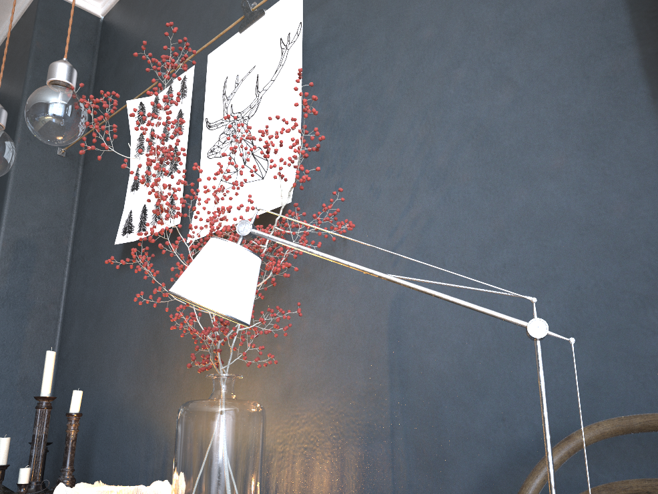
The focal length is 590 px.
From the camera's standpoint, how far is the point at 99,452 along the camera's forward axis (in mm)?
2067

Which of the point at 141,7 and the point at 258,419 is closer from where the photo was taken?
the point at 258,419

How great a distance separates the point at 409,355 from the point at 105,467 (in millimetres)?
1344

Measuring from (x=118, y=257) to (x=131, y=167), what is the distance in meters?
0.37

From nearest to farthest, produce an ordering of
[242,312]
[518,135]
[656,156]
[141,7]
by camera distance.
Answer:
[242,312], [656,156], [518,135], [141,7]

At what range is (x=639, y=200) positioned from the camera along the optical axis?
37.1 inches

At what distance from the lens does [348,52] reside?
156cm

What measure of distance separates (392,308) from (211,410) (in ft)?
1.39

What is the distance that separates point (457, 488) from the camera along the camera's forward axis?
1.06m

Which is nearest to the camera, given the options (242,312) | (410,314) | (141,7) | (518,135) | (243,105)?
(242,312)

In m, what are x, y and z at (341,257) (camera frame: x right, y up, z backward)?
(0.03, -0.02, -1.41)

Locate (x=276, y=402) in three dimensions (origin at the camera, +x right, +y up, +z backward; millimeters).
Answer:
(-130, -385, -1460)

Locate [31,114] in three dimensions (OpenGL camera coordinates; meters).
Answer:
(-0.55, 0.25, -1.10)

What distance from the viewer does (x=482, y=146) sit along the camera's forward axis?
119 centimetres

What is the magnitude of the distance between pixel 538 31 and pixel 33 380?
7.54 ft

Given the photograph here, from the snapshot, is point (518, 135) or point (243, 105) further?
point (243, 105)

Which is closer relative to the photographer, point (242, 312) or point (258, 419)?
point (242, 312)

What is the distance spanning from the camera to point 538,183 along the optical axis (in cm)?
108

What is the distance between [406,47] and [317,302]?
64 centimetres

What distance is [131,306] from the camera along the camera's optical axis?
213cm

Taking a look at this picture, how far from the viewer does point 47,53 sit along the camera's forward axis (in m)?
2.82

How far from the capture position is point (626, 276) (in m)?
0.93

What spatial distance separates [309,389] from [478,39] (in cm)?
86
